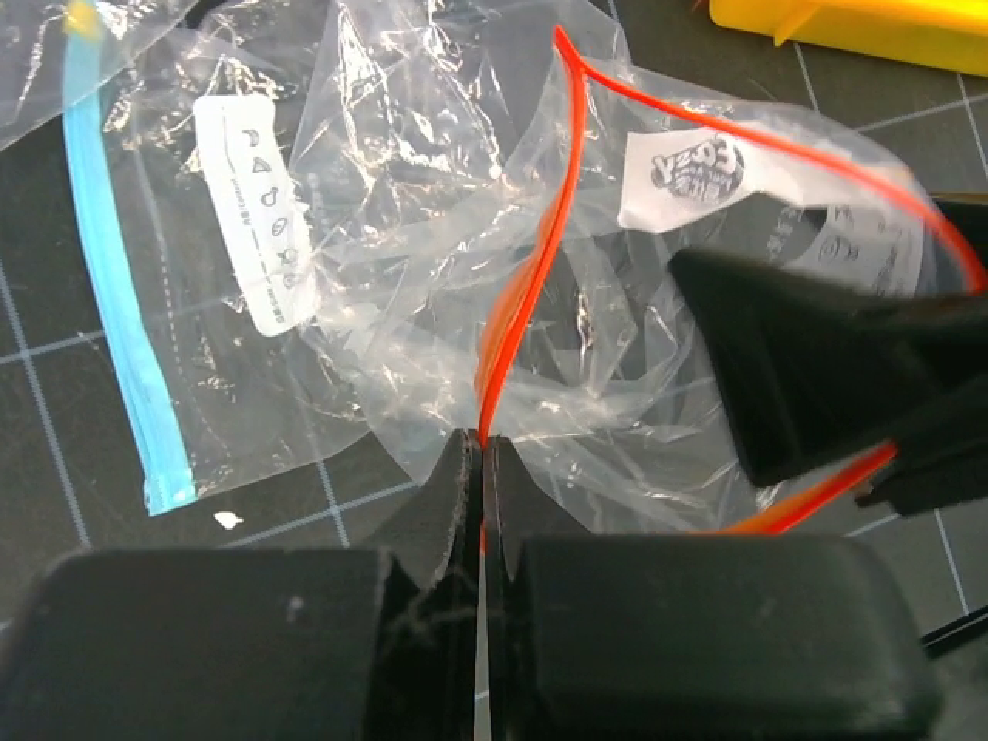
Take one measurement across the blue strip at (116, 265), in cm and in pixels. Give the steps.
True size ≈ 19.7 cm
Endpoints: (68, 41), (169, 510)
Size in the image = √((169 − 68)² + (510 − 41)²) = 480 px
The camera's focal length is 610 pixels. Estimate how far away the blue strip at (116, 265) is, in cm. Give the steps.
Distance = focal length × true size / size in the image = 610 × 19.7 / 480 = 25.0 cm
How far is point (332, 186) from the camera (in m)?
0.273
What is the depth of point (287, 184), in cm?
26.8
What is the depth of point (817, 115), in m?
0.342
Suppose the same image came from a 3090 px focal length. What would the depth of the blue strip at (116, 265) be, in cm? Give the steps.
Distance = focal length × true size / size in the image = 3090 × 19.7 / 480 = 126.8 cm
